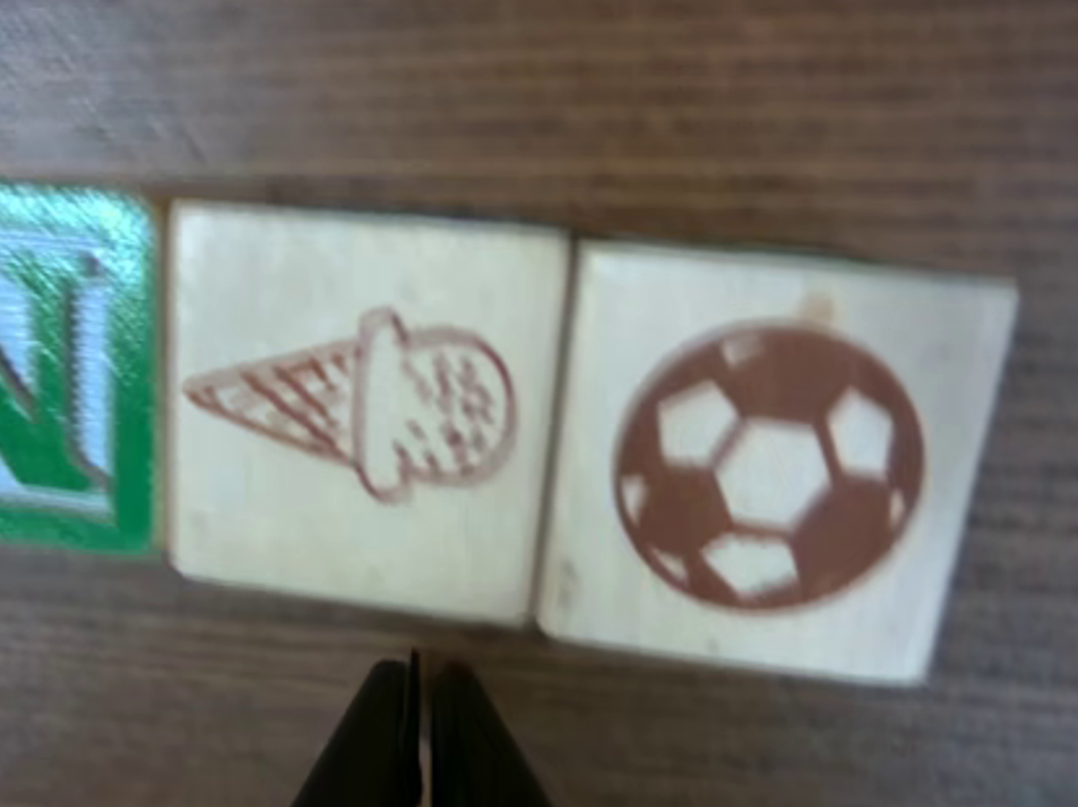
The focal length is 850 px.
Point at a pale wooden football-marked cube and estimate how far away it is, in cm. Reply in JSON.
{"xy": [782, 378], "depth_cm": 5.9}
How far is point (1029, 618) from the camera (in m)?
0.091
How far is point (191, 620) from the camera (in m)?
0.106
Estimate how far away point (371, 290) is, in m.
0.062
